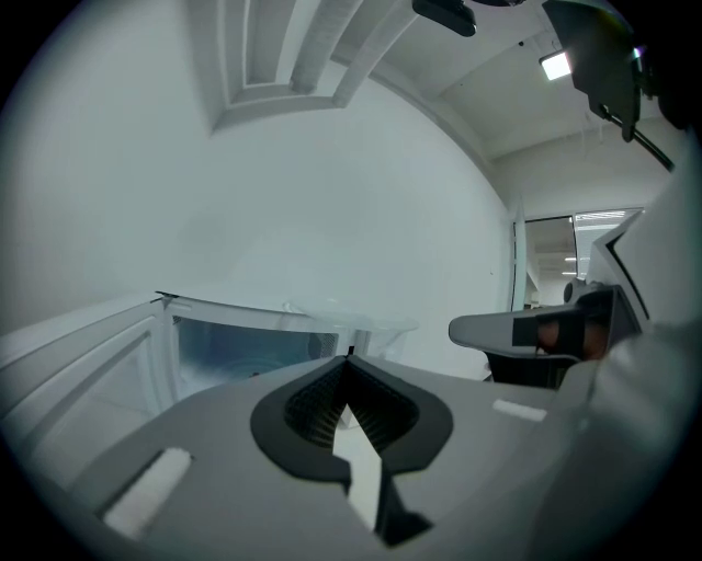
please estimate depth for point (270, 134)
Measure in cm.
Looks like 51.8 centimeters.
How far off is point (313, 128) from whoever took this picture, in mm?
Its depth is about 593 millimeters.
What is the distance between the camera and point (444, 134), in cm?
It's roughly 105.4 centimeters from the lens.
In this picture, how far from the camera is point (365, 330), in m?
It's roughly 0.292 meters from the lens.
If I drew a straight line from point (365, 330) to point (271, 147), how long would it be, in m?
Estimated: 0.746 meters.
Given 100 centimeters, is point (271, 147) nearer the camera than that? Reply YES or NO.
YES
